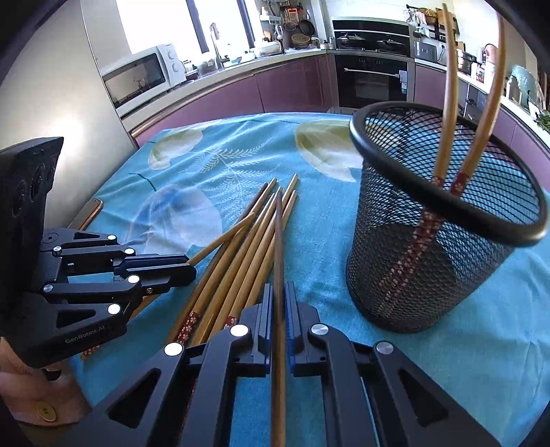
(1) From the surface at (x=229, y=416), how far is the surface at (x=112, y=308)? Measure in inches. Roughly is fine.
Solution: About 3 inches
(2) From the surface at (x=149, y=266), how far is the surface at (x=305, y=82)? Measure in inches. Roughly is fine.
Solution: About 72 inches
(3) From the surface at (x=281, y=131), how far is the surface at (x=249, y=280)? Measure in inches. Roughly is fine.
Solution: About 8 inches
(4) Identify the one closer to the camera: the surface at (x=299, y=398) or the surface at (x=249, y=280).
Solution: The surface at (x=299, y=398)
